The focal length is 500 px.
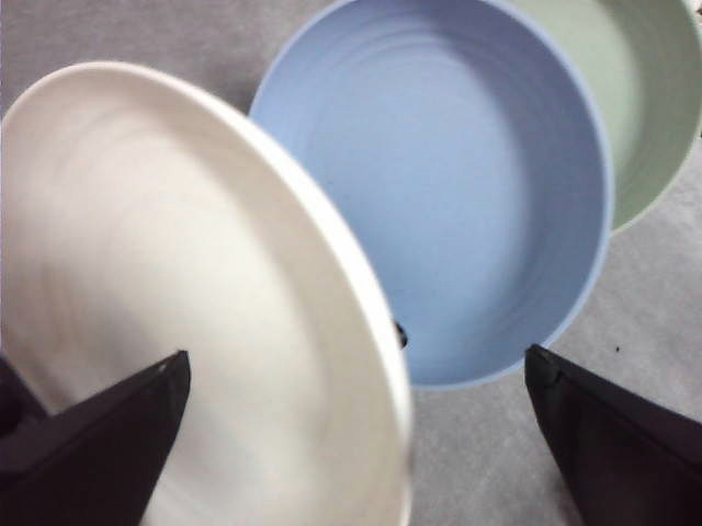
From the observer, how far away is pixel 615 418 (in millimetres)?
94

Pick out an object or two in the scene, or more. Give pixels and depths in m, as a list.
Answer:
- pale green plate (647, 100): 0.316 m
- yellow plate (185, 307): 0.188 m
- blue plate (461, 207): 0.260 m

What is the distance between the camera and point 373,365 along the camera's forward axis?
14.1 centimetres

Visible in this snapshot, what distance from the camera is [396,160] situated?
272mm

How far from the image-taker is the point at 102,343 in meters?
0.21

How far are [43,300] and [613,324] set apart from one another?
1.286 feet

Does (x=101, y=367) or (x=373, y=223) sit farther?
(x=373, y=223)

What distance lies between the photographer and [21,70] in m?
0.36

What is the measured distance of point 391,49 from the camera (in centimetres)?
25.5

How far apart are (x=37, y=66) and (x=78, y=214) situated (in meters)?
0.25

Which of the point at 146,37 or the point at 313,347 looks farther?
the point at 146,37

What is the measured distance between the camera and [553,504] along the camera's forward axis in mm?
310

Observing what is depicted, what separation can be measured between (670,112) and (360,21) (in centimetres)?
20.1

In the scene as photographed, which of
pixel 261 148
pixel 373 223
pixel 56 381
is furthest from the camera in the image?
pixel 373 223

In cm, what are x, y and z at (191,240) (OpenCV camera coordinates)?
(-6.0, -0.8, 17.8)

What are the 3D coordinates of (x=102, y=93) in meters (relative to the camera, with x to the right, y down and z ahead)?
(-0.080, -0.053, 0.157)

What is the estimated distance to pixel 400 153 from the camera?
0.27 metres

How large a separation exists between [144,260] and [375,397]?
4.19 inches
